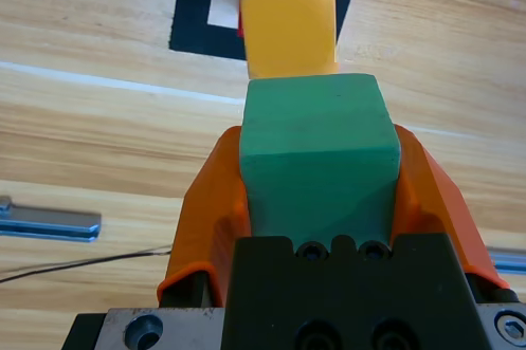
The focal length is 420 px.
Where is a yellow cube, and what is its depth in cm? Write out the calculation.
Location: (286, 4)
Opposite edges: (242, 26), (334, 21)
Span in pixels = √((334 - 242)² + (26 - 21)²) = 92 px
Physical span ≈ 3.8 cm
Depth = focal length · physical span / span in pixels = 420 · 3.8 / 92 = 17.3 cm
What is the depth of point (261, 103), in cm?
12.2
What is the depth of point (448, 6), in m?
0.262
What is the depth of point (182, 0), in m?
0.242
